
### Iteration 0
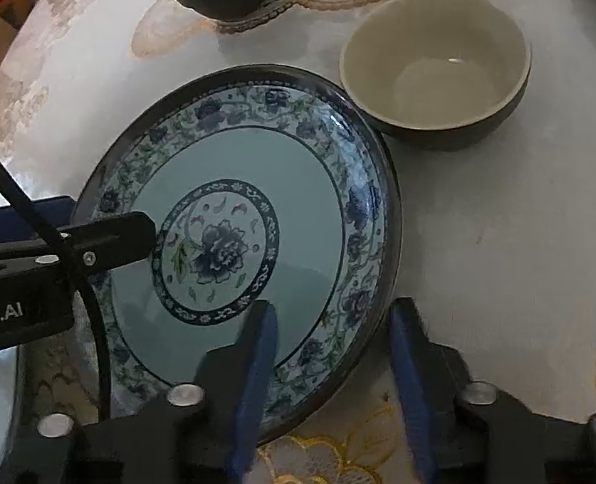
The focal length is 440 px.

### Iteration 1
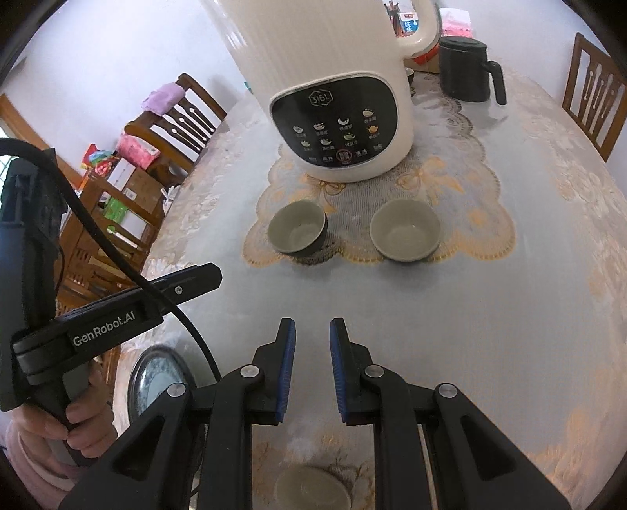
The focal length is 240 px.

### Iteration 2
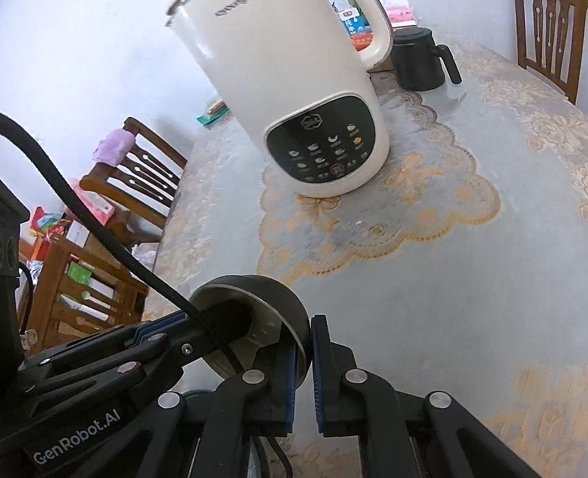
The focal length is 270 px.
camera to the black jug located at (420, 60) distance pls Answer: 13.3 in
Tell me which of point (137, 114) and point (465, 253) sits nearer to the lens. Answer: point (465, 253)
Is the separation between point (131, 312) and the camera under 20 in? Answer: nope
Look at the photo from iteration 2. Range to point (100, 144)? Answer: 30.3 in
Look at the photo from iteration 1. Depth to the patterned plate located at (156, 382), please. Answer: 8.9 in
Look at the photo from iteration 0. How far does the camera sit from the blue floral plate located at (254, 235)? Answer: 6.0 in
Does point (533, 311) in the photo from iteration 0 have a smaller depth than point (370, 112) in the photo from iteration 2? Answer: yep
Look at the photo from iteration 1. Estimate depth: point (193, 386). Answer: 7.7 in
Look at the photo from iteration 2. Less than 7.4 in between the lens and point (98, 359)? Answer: yep
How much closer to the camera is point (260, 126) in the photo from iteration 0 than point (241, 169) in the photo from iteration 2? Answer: 13.0 in
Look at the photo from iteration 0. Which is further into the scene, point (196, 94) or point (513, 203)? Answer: point (196, 94)
